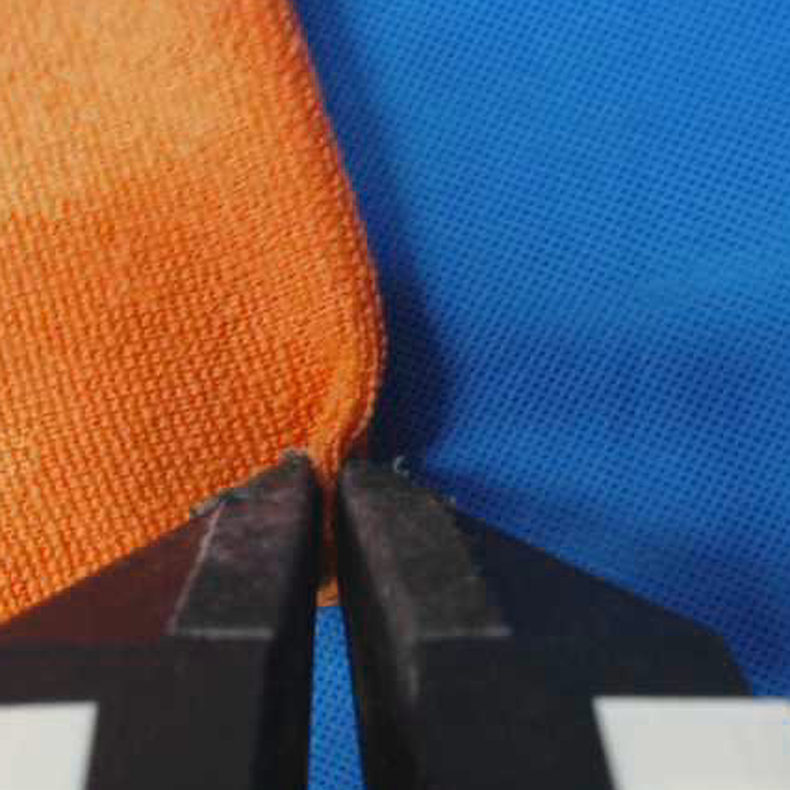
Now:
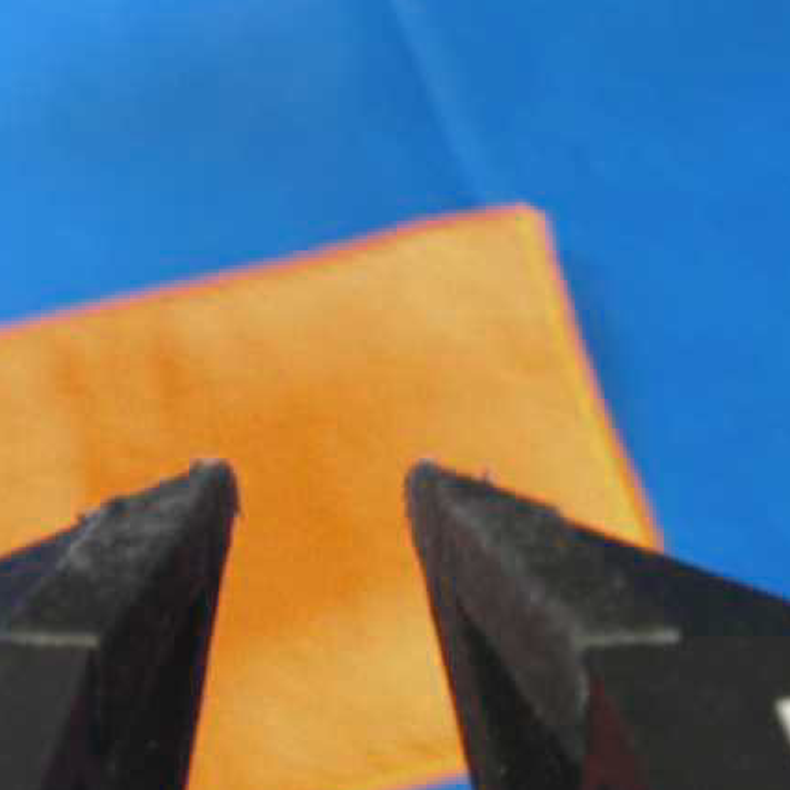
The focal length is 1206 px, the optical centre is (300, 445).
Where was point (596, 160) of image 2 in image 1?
out of view
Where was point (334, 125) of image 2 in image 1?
out of view
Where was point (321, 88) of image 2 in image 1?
out of view
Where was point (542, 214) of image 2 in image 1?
out of view
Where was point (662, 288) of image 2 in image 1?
out of view
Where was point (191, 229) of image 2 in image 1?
out of view
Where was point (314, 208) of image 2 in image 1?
out of view
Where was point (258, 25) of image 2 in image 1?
out of view
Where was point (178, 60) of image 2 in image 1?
out of view
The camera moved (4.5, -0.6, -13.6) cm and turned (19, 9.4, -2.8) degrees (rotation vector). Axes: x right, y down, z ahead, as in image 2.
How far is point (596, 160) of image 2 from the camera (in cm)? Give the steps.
Same point in image 1: out of view, so can't triangulate
Estimated depth ≈ 35.7 cm
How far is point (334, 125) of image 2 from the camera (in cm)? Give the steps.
Same point in image 1: out of view, so can't triangulate
Estimated depth ≈ 35.9 cm
